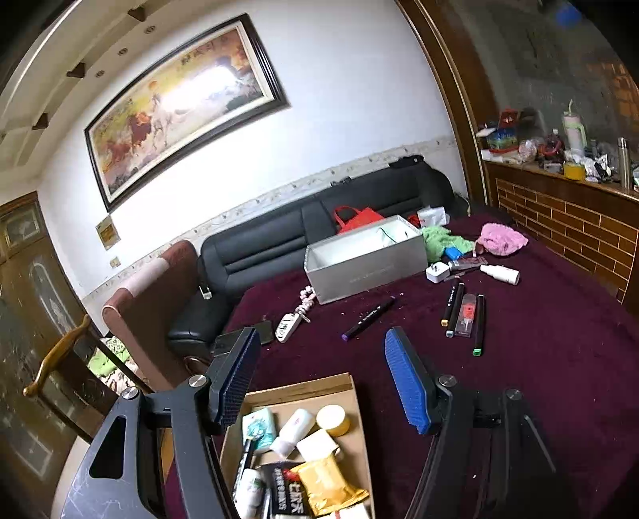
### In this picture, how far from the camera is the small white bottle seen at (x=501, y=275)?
about 0.408 m

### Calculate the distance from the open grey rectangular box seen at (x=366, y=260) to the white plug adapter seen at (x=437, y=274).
about 0.164 m

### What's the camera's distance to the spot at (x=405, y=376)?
about 0.086 m

